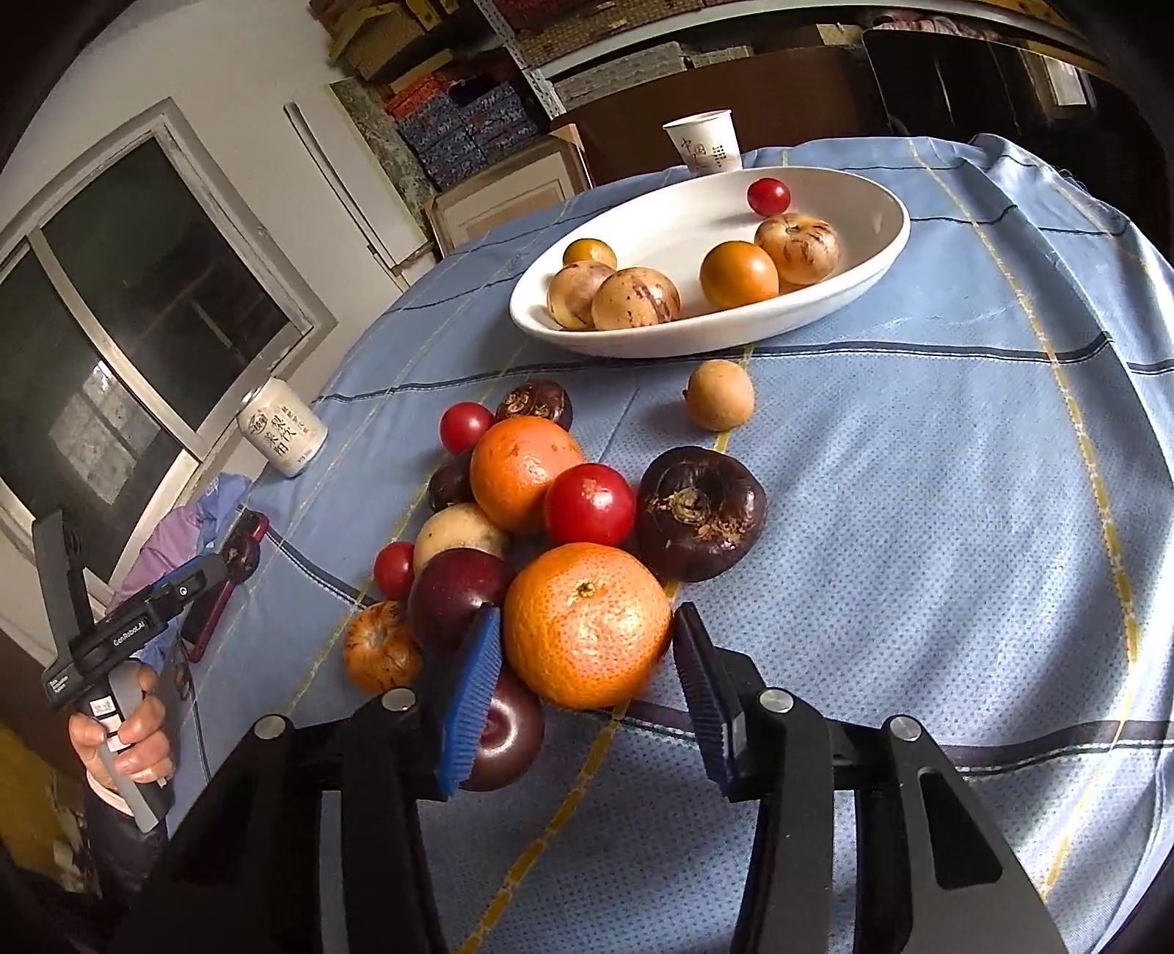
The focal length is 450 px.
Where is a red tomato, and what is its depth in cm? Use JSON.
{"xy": [588, 505], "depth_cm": 13.4}
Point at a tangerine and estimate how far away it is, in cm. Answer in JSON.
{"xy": [585, 617], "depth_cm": 10.7}
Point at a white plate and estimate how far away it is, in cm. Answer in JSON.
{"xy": [666, 230], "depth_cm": 31.4}
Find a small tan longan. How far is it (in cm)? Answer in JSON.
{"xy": [719, 395], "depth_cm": 15.9}
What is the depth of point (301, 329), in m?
1.188
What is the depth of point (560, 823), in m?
0.106
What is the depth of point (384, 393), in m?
0.379
